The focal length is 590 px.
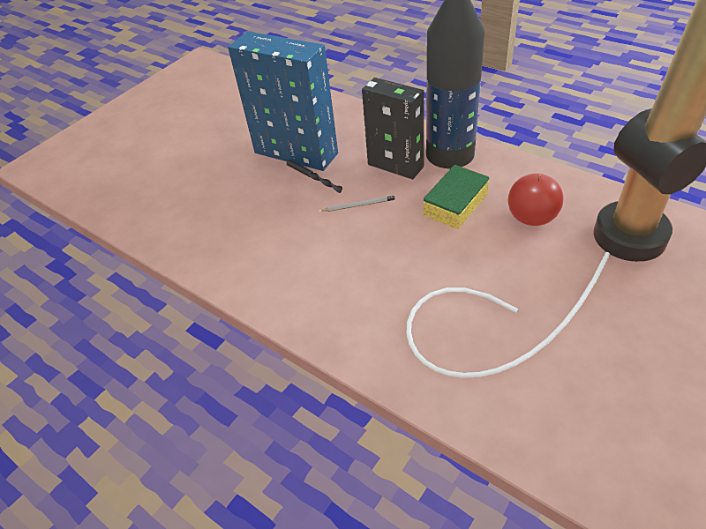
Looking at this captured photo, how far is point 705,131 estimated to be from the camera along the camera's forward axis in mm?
2148

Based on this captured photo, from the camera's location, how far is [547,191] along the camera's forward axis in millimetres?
881

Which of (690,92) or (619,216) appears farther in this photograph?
(619,216)

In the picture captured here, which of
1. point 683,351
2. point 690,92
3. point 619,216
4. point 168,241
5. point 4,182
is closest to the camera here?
point 690,92

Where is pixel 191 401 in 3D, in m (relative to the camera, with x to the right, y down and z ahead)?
(-0.430, 0.364, 1.565)

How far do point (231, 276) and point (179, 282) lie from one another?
8.2cm

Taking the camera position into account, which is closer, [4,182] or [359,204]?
[359,204]

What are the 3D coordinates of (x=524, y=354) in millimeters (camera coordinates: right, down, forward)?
(224, 118, 769)

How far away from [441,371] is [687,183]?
1.343 ft

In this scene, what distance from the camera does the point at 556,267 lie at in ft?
2.863

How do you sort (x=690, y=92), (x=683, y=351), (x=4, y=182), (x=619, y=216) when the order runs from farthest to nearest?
1. (x=4, y=182)
2. (x=619, y=216)
3. (x=683, y=351)
4. (x=690, y=92)

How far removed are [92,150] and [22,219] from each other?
1.170m

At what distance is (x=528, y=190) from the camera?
88.7cm

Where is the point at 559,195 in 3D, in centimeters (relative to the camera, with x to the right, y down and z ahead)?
(31.2, -10.5, 89.0)

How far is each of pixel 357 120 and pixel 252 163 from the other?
0.757 ft

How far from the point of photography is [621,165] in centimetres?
206.2

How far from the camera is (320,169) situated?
1073 millimetres

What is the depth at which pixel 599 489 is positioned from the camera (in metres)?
0.651

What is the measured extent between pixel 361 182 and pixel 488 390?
17.81 inches

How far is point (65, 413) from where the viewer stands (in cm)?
157.1

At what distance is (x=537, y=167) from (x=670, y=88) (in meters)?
0.332

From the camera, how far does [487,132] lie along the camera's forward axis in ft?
7.398

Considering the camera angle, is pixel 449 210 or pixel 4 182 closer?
pixel 449 210
